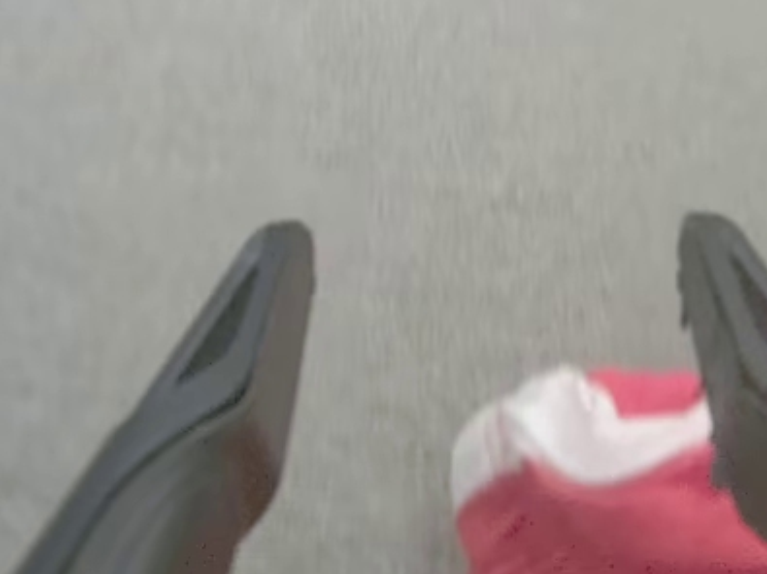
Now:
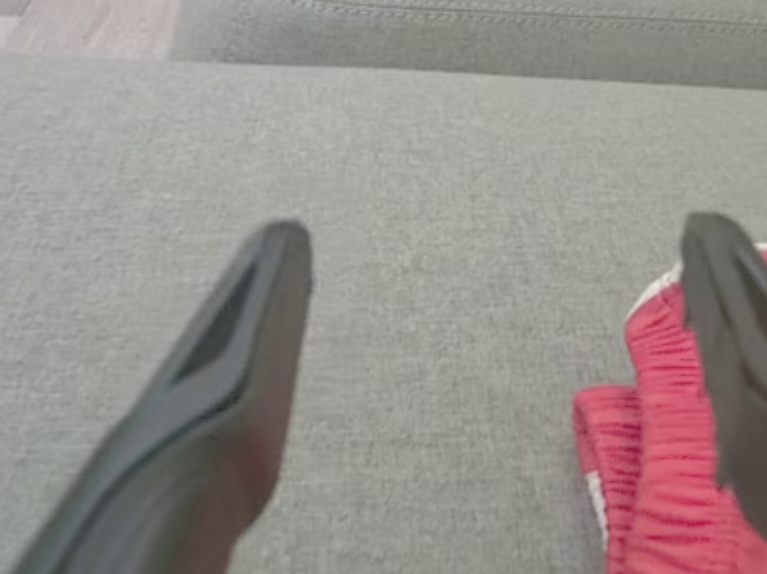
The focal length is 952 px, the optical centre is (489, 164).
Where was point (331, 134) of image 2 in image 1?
out of view
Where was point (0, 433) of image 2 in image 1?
out of view
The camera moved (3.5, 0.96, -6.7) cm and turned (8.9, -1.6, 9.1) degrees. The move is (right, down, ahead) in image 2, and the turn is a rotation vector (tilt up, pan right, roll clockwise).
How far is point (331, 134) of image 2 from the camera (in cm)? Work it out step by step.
Match in image 1: out of view, so can't triangulate
Estimated depth ≈ 34.3 cm
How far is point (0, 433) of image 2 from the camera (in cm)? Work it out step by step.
Match in image 1: out of view, so can't triangulate
Estimated depth ≈ 21.4 cm
